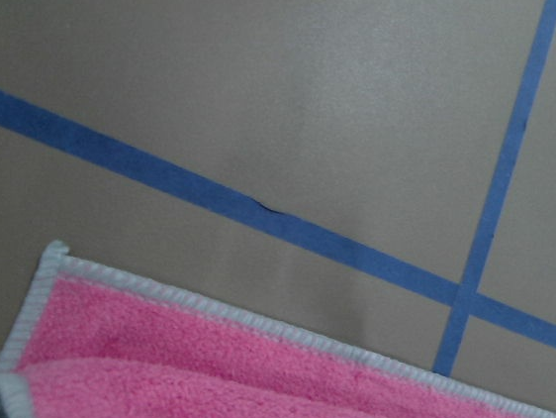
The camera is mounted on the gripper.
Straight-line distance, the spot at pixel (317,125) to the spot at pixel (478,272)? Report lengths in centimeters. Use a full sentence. The distance of the spot at pixel (317,125) from the spot at pixel (478,272) is about 9.7 centimetres.
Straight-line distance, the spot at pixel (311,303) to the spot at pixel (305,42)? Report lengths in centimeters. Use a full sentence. The distance of the spot at pixel (311,303) from the spot at pixel (305,42) is about 10.0 centimetres.
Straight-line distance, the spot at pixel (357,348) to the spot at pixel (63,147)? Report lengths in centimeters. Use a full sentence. The distance of the spot at pixel (357,348) from the spot at pixel (63,147) is about 12.9 centimetres.
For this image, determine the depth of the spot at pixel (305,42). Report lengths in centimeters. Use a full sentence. From where the picture was taken, the spot at pixel (305,42) is about 17.4 centimetres away.
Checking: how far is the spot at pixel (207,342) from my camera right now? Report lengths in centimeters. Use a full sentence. Measured from the camera, the spot at pixel (207,342) is 16.0 centimetres away.
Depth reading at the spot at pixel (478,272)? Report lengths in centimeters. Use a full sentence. The spot at pixel (478,272) lies at roughly 20.0 centimetres from the camera.
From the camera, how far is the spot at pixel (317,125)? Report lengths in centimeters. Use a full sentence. The distance between the lens and the spot at pixel (317,125) is 17.6 centimetres.
